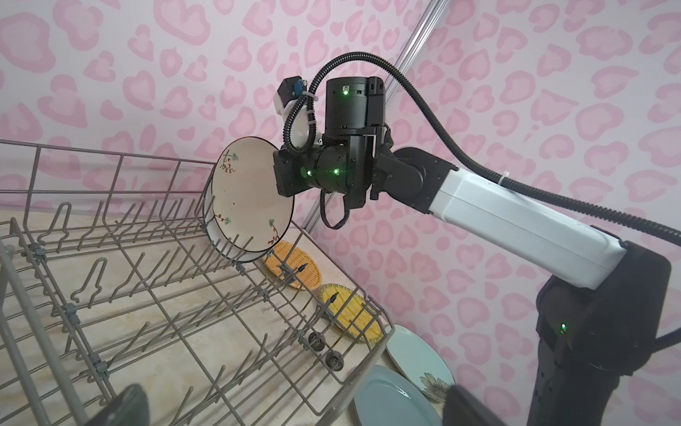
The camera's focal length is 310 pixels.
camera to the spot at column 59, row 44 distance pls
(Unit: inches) about 16.0 inches
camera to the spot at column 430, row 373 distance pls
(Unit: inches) about 30.3 inches
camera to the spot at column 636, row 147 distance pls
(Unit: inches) about 28.0 inches
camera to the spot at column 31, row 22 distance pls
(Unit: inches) about 14.7 inches
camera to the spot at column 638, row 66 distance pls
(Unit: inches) about 28.4 inches
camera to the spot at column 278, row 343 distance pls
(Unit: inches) about 20.2 inches
